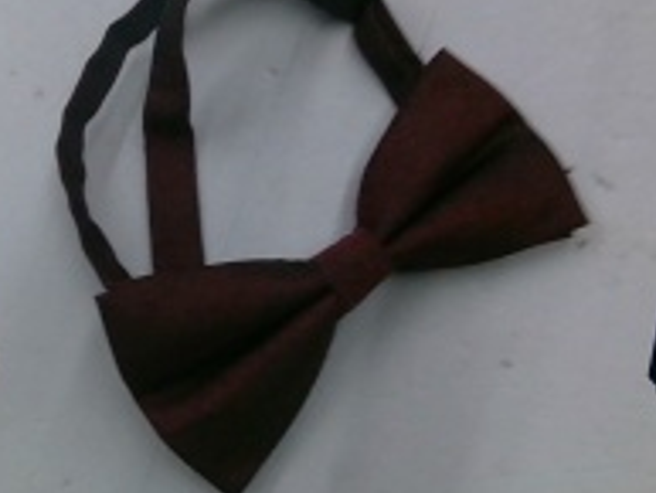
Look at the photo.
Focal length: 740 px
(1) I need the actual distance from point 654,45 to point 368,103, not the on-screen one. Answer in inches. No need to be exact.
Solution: It's about 3 inches.
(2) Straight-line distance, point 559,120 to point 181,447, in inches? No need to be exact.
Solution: ~5 inches
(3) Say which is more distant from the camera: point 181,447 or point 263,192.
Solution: It's point 263,192.
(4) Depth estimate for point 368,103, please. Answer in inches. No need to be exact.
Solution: Its depth is about 8 inches.
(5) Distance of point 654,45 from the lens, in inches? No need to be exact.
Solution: 8 inches or so.
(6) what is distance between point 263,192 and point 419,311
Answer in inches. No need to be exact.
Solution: Approximately 2 inches.
